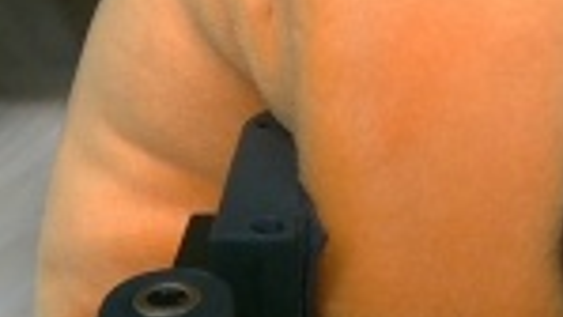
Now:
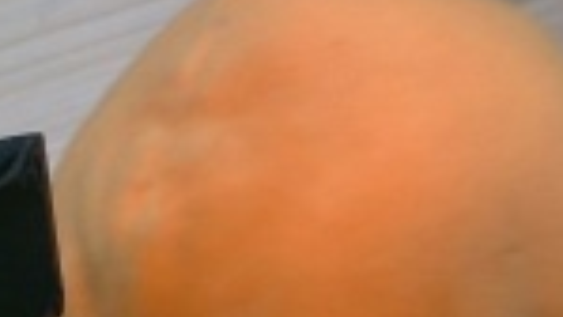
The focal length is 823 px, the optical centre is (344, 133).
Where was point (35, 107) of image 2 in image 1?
out of view
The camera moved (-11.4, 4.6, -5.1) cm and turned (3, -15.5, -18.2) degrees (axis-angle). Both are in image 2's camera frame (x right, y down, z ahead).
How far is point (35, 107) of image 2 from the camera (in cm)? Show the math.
Same point in image 1: out of view, so can't triangulate
Estimated depth ≈ 28.7 cm
